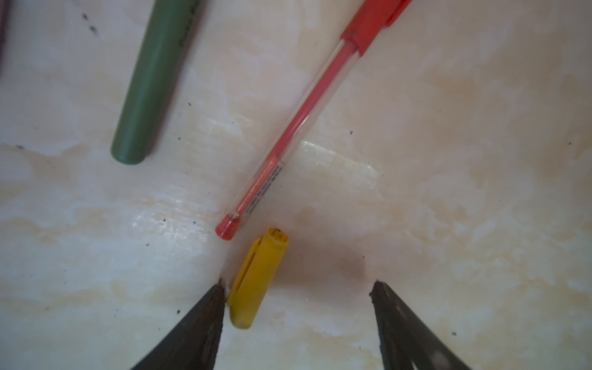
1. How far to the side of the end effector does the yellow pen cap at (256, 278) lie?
Probably 0.7 in to the left.
